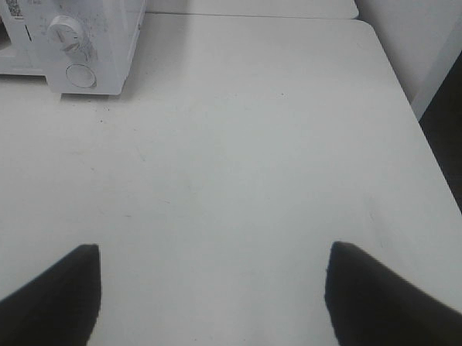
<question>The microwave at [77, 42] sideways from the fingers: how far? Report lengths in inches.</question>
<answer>left 5.8</answer>
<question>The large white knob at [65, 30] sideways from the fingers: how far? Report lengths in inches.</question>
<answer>left 6.1</answer>
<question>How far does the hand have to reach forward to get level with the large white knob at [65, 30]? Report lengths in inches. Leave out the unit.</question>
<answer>14.0</answer>
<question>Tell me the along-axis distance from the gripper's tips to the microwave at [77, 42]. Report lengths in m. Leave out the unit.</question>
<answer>0.364</answer>
